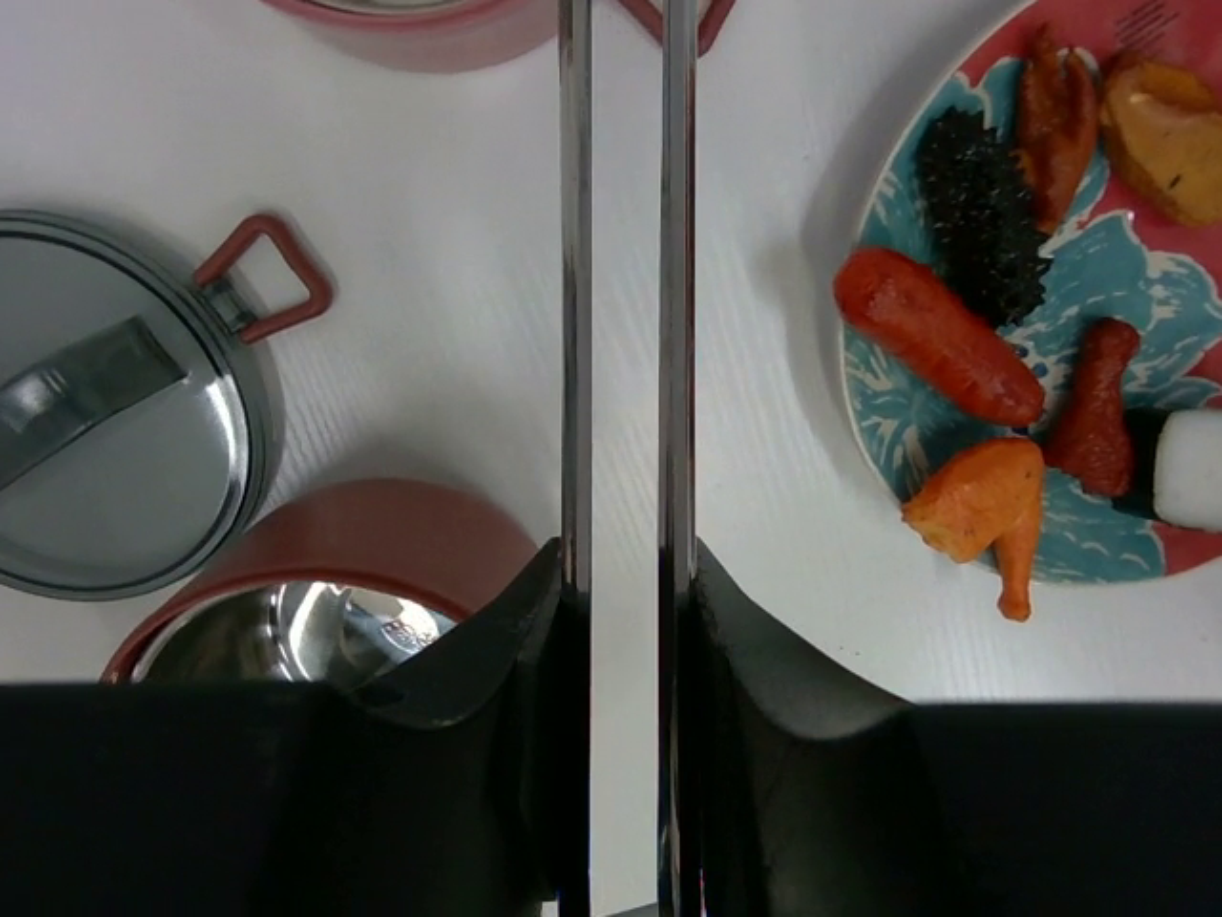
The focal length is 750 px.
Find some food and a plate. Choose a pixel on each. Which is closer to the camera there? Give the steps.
Food: pixel (888, 295), depth ≈ 22.1 cm
Plate: pixel (1131, 266), depth ≈ 26.1 cm
Comparison: 22.1 < 26.1
Answer: food
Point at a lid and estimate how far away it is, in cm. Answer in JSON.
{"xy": [134, 396], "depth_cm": 24.3}
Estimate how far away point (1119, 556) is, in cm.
28.5
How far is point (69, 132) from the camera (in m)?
0.246
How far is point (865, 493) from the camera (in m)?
0.296
